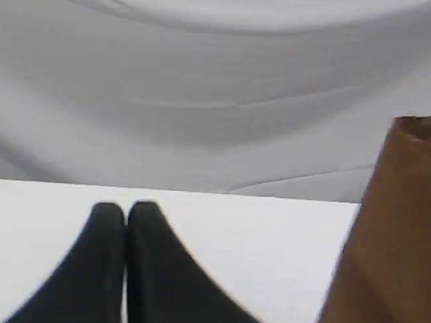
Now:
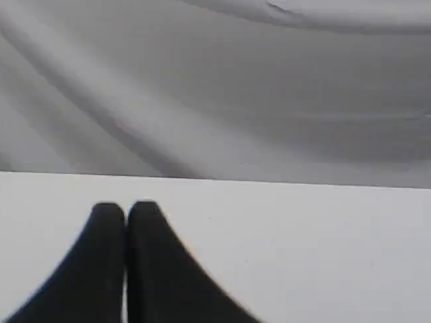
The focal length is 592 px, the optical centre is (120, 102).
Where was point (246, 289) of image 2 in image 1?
hidden
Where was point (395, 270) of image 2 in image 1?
hidden
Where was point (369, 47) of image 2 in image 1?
[194, 42]
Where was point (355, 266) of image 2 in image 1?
hidden
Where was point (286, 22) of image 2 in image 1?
[120, 12]
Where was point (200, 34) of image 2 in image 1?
[35, 16]
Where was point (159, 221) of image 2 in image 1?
on the gripper
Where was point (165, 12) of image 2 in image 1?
out of view
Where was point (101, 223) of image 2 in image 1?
on the gripper
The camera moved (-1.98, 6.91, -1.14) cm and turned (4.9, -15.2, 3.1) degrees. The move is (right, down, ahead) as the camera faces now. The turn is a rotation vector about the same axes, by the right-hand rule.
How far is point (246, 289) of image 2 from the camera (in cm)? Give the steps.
In image 1: hidden, so can't triangulate
Depth ≈ 51.9 cm
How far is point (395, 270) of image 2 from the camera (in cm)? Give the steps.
In image 1: hidden, so can't triangulate
Depth ≈ 54.4 cm
